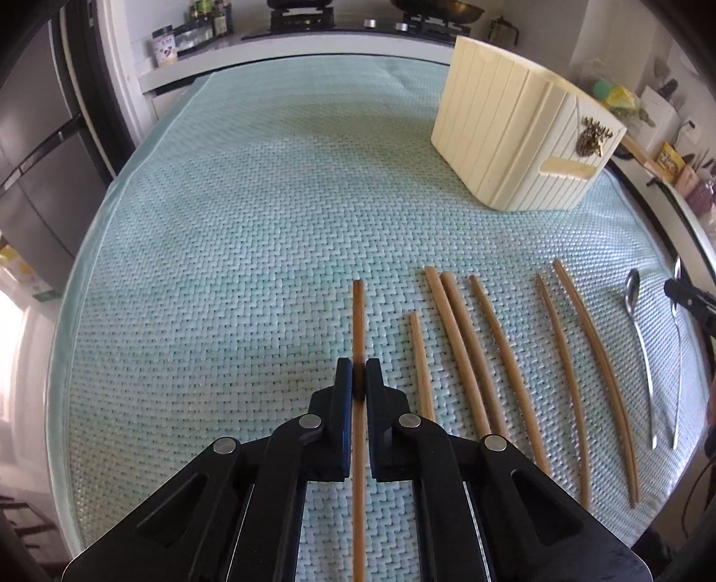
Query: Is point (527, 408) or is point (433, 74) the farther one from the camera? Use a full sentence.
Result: Out of point (527, 408) and point (433, 74), the one further from the camera is point (433, 74).
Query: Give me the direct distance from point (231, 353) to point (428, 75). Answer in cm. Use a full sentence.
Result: The distance separating point (231, 353) and point (428, 75) is roughly 58.7cm.
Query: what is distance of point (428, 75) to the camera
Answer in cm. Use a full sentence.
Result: From where the picture was taken, point (428, 75) is about 40.9cm away.
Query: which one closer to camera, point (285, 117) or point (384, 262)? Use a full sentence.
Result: Of point (285, 117) and point (384, 262), the shallower in depth is point (384, 262).
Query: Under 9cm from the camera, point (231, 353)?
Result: no
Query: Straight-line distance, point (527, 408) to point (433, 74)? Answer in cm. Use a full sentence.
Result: The 3D distance between point (527, 408) and point (433, 74) comes to 59.9cm.
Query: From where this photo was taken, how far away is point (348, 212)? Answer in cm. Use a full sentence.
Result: In this image, the depth of point (348, 212) is roughly 19.3cm.
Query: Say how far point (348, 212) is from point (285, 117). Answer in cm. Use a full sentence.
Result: Going straight from point (348, 212) to point (285, 117) covers 18.4cm.
